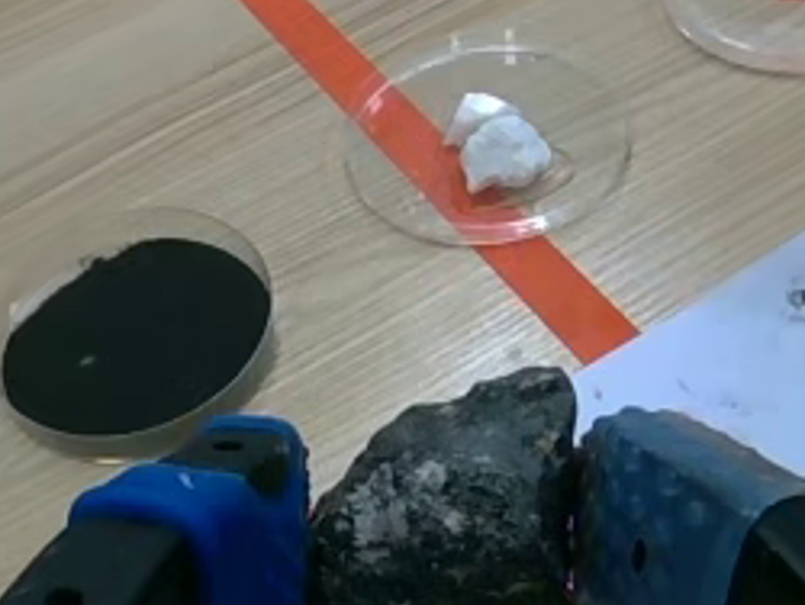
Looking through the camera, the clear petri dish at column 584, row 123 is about 0.411 metres away.
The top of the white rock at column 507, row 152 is 0.016 metres above the work surface.
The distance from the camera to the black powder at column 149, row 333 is 0.383 metres.
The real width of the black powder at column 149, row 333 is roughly 0.081 metres.
